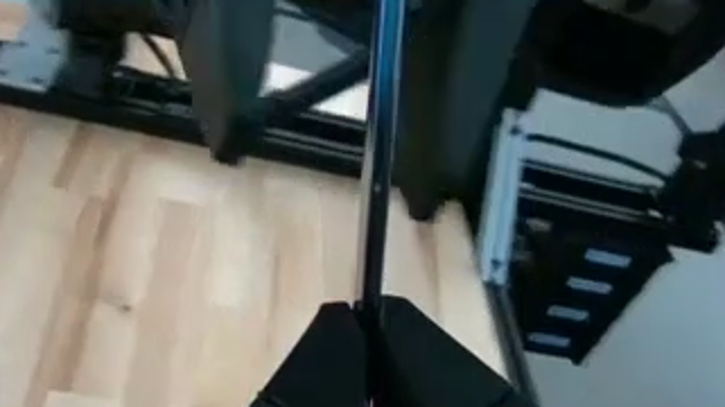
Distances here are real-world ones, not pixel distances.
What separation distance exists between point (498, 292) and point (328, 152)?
7.75 inches

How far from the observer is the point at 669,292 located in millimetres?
2286

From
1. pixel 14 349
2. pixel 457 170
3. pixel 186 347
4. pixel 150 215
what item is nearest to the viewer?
pixel 457 170

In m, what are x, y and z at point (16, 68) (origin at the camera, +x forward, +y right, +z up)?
(0.618, -0.306, 0.119)

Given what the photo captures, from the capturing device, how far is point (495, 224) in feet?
2.166

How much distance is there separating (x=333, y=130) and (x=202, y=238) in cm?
19.9

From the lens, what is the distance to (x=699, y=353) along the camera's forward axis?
6.912 ft

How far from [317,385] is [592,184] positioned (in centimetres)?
75.0

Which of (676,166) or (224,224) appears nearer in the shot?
(224,224)

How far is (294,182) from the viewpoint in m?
0.661

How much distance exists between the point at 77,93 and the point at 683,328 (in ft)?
6.503

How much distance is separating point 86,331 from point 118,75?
0.278 metres

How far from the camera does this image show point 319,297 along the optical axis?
21.98 inches

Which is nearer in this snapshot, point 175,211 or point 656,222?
point 175,211

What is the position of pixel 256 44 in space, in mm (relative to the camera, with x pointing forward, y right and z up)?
(112, -17, 25)

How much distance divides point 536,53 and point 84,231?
44.2cm

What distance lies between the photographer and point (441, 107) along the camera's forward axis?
123mm

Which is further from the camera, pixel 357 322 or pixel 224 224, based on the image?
pixel 224 224

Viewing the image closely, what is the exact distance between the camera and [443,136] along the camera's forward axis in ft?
0.392

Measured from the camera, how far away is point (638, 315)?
7.079 ft

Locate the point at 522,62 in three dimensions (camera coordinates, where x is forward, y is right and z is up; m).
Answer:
(0.171, 0.036, 0.032)

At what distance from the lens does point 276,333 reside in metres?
0.516

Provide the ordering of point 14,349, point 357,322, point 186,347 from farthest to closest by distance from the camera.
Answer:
point 186,347 → point 14,349 → point 357,322
